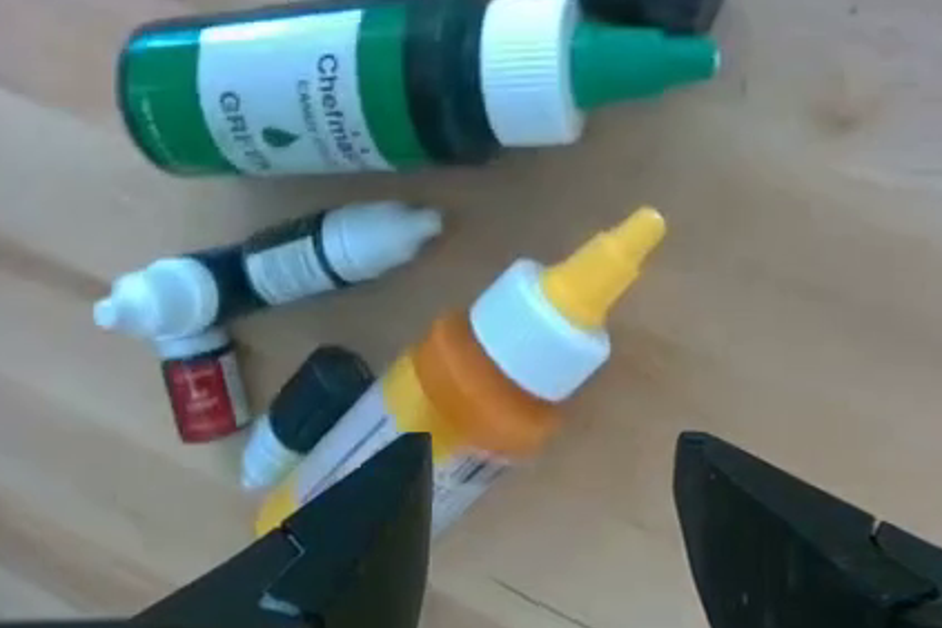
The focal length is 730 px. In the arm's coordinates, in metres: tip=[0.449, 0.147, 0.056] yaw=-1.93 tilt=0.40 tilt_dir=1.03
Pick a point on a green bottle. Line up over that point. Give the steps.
Green bottle: pixel (381, 76)
Going straight down, the gripper lands at: (651, 363)
Error right in the picture ≈ -0.045 m
Error up in the picture ≈ 0.059 m
Picture right, in the arm's axes = (cos(yaw), sin(yaw)) = (cos(-1.93), sin(-1.93)) = (-0.352, -0.936)
Picture up, in the arm's axes = (-sin(yaw), cos(yaw)) = (0.936, -0.352)
Move = error right × picture right + error up × picture up = -0.045 × (-0.352, -0.936) + 0.059 × (0.936, -0.352) = (0.071, 0.021) m
New position = tip + move = (0.449, 0.147) + (0.071, 0.021) = (0.520, 0.168) m
Length of the move = √(0.071² + 0.021²) = 0.074 m
Lined up to begin with (within 0.02 m)? 0.074 ≥ 0.02, so no
